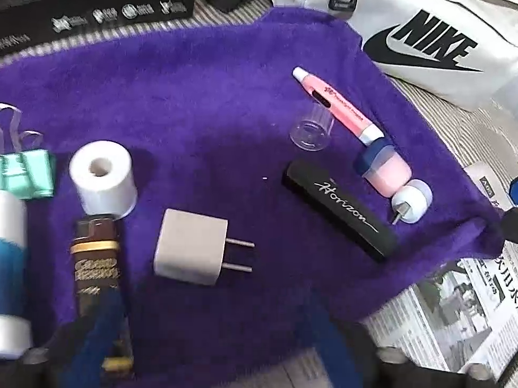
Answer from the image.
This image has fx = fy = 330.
Edge to edge, the white roll at pixel (x=102, y=167) spans 0.027 m.
As the crow flies, the green binder clip at pixel (x=25, y=174) to the purple towel at pixel (x=202, y=105) is 0.123 m.
For the purple towel at pixel (x=202, y=105) versus the white roll at pixel (x=102, y=167), the deeper object is the purple towel.
